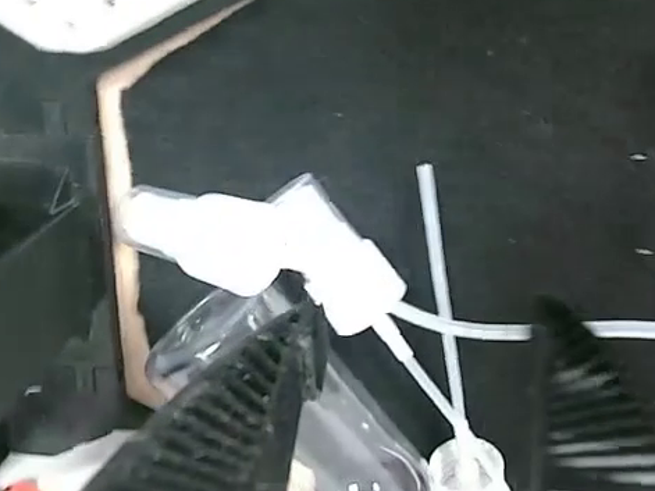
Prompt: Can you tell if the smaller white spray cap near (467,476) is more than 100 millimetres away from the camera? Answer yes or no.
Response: Yes.

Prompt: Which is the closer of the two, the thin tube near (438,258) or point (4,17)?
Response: point (4,17)

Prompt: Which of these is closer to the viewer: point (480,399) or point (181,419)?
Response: point (181,419)

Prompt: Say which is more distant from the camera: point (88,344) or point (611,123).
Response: point (88,344)

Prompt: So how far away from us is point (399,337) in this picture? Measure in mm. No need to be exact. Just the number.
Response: 188

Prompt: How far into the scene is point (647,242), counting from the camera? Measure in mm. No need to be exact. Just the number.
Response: 177

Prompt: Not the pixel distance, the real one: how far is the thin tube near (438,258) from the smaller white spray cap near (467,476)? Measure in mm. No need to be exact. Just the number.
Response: 71

